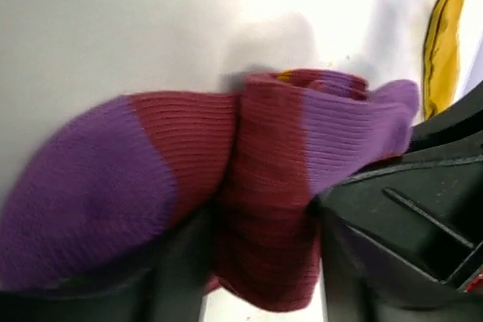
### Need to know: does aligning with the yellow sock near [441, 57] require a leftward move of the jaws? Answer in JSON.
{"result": false}

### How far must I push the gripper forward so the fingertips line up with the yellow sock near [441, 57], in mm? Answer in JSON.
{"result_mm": 256}

